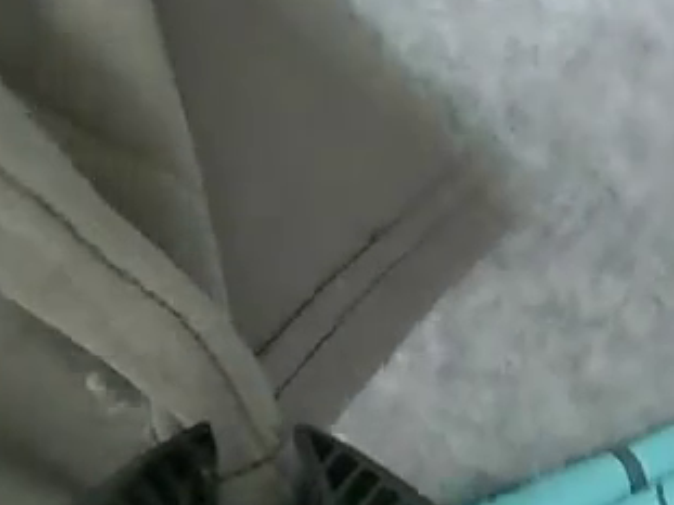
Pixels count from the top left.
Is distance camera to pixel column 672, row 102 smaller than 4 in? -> no
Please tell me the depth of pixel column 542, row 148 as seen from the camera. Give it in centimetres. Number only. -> 24.1
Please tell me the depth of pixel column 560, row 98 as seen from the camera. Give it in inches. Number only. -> 9.4
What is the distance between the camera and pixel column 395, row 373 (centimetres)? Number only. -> 24.9
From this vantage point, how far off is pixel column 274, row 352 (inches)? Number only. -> 8.9
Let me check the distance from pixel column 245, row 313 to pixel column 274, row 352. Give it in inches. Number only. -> 0.4
